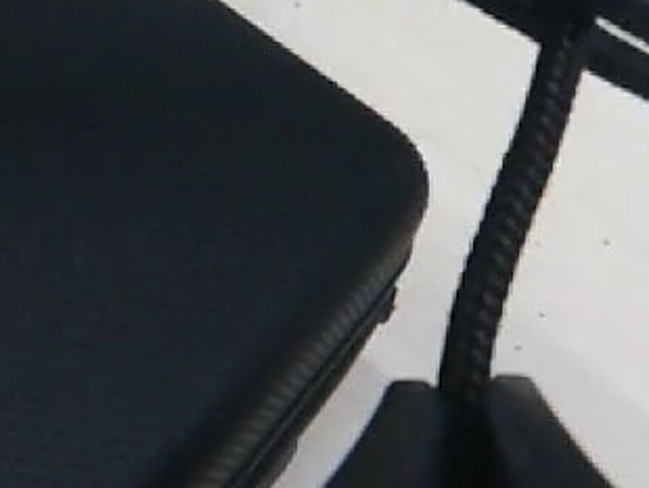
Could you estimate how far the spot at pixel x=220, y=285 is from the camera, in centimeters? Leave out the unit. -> 14.2
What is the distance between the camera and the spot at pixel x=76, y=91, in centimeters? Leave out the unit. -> 15.3
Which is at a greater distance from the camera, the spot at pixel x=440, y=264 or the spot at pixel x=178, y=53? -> spot at pixel x=440, y=264
